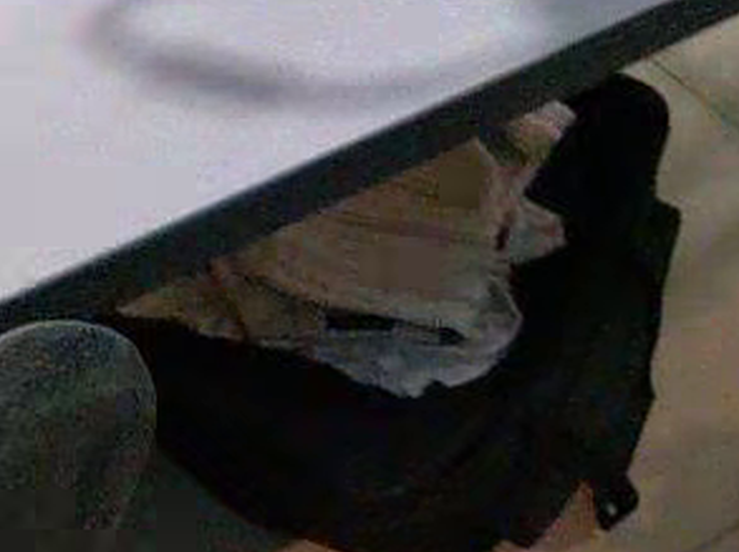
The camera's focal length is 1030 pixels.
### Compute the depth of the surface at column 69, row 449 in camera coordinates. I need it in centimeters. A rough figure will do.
roughly 8 cm

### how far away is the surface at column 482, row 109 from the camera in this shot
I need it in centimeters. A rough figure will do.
roughly 23 cm

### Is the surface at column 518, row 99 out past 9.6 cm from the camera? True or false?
true

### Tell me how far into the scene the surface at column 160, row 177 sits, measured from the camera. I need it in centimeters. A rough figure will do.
roughly 21 cm

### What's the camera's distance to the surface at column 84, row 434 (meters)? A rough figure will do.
roughly 0.08 m

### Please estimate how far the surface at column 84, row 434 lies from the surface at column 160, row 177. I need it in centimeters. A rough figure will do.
roughly 14 cm

